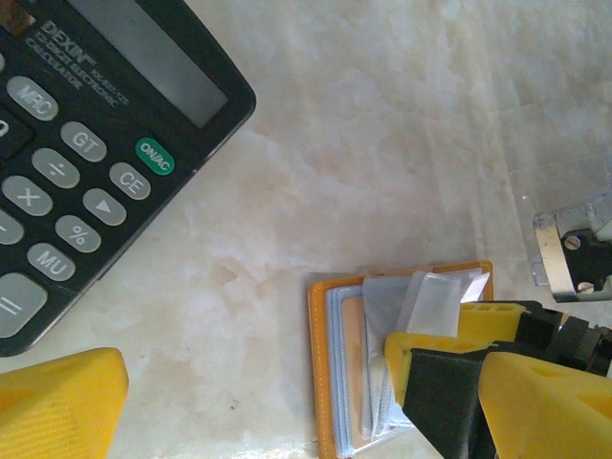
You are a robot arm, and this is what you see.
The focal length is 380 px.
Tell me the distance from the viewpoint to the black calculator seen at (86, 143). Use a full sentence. The camera depth at the black calculator seen at (86, 143) is 0.142 metres.
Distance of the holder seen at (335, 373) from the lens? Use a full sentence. The estimated depth of the holder seen at (335, 373) from the camera is 0.211 metres.
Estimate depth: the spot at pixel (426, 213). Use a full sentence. In this image, the depth of the spot at pixel (426, 213) is roughly 0.262 metres.
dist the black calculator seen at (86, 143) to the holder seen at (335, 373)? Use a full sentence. The 3D distance between the black calculator seen at (86, 143) and the holder seen at (335, 373) comes to 0.167 metres.
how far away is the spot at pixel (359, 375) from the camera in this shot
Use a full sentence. Looking through the camera, the spot at pixel (359, 375) is about 0.220 metres away.
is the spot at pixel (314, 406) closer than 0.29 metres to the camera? Yes.
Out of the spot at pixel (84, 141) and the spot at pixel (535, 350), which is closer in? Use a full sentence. Between the spot at pixel (84, 141) and the spot at pixel (535, 350), the one closer to the camera is the spot at pixel (84, 141).
